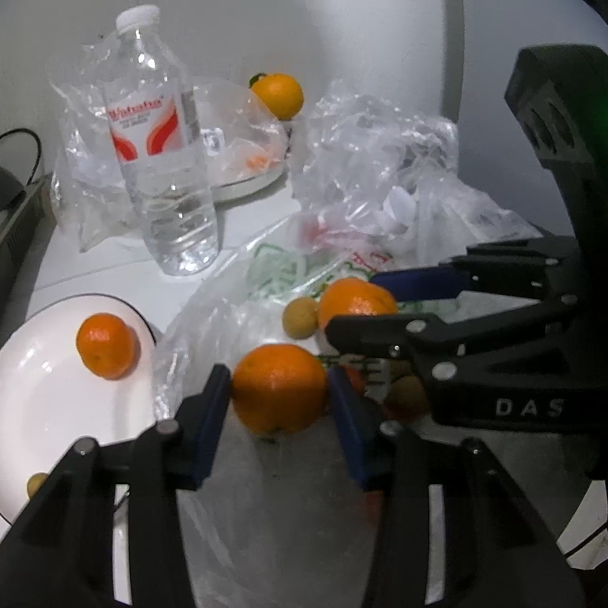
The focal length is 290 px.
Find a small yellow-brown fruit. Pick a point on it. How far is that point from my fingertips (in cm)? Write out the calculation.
Where the fingertips would meet: pixel (276, 376), depth ≈ 13.1 cm
Small yellow-brown fruit: pixel (300, 313), depth ≈ 17.5 cm
Forward = object depth - fingertip depth = 17.5 - 13.1 = 4.4 cm
Right of the fingertips ≈ 1.5 cm
Down from the fingertips ≈ -2.8 cm
Straight-line distance = sqrt(forward^2 + right^2 + down^2) = sqrt(4.4^2 + 1.5^2 + (-2.8)^2) = 5.4 cm
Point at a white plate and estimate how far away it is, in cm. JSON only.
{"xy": [51, 379], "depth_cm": 16.2}
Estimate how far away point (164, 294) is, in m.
0.227
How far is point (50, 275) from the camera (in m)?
0.263
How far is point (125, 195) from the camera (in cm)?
25.1
